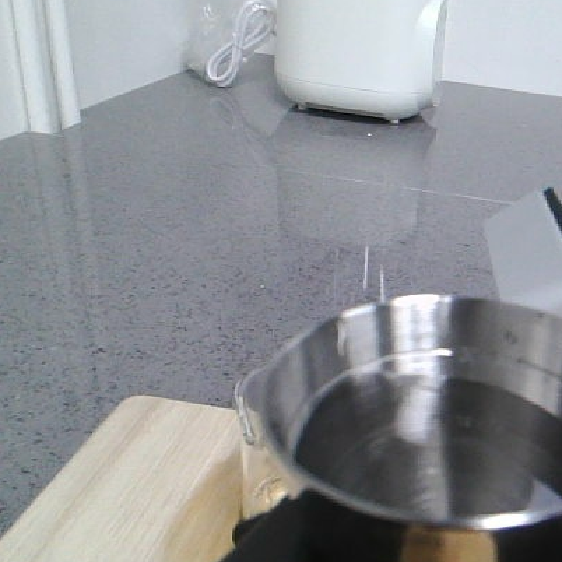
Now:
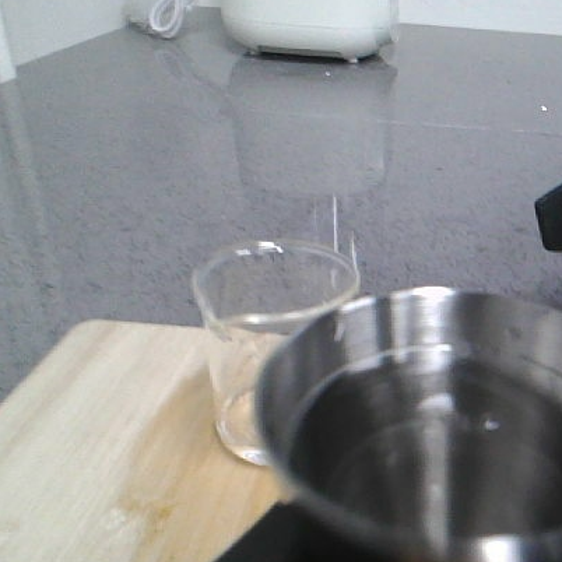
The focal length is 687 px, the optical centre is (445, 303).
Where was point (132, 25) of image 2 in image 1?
[190, 71]
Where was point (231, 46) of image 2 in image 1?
[281, 100]
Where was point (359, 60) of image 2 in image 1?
[401, 121]
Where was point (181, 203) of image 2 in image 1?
[224, 268]
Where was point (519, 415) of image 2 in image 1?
moved
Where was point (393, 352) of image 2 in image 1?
moved
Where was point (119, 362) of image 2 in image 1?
[160, 441]
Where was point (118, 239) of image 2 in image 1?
[164, 304]
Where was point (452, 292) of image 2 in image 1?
moved
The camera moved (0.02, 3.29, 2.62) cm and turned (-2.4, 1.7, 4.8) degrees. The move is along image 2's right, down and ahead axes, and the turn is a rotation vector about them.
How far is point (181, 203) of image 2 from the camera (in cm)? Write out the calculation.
Same point in image 1: (224, 268)
Lens distortion: small
Without the rotation = (224, 268) rotated by (2.4, -1.7, -4.8) degrees = (197, 258)
Disparity in y = 258 - 203 = 55 px
Pixels from centre = 258 - 303 = -45 px
Depth = (focal length × move down - pixels from centre × move ahead) / disparity = (687 × 3.29 - (-45) × 2.62) / 55 = (2260.23 - (-117.9)) / 55 = 2378.13 / 55 = 43.2 cm
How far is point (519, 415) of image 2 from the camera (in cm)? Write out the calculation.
Same point in image 1: it moved, so can't triangulate
Depth by eye ≈ 10.6 cm
